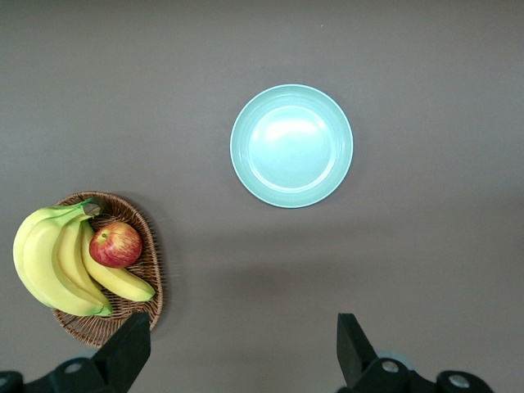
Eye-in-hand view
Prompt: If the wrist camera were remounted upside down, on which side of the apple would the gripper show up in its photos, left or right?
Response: Left

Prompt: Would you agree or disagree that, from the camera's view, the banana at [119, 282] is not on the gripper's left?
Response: Disagree

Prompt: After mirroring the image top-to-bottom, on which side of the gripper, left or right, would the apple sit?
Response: Left

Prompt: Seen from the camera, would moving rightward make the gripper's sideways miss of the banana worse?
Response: Yes

